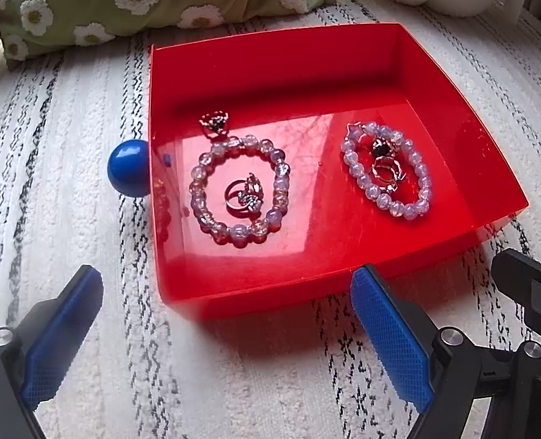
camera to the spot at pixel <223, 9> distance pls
27.9cm.
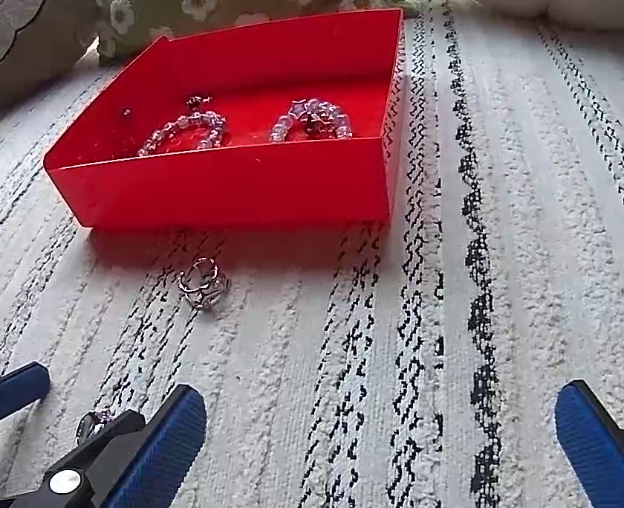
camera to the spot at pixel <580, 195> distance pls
21.3cm.
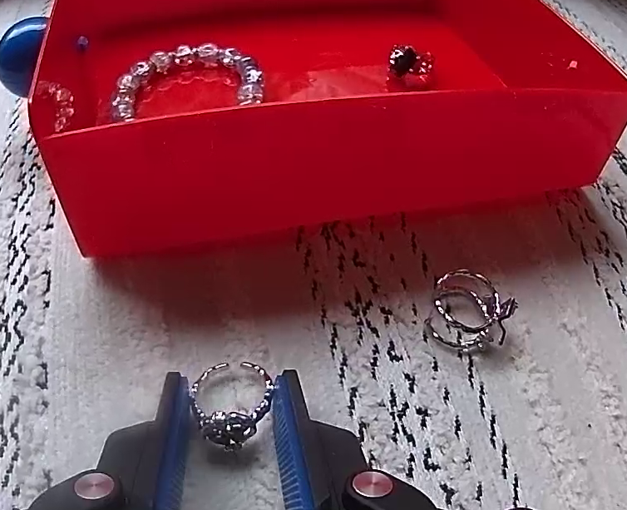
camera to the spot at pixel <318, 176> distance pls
14.6cm.
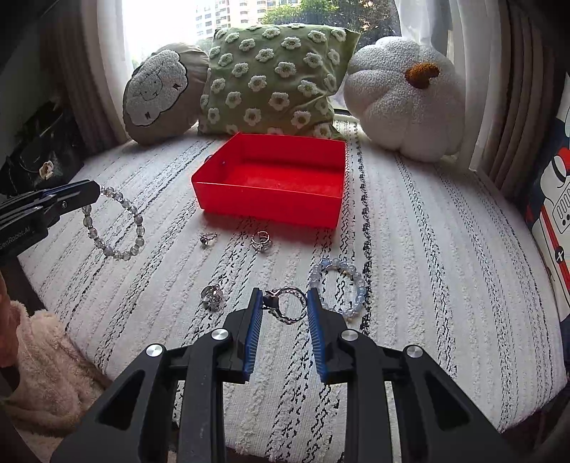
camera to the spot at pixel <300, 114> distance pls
43.4cm.
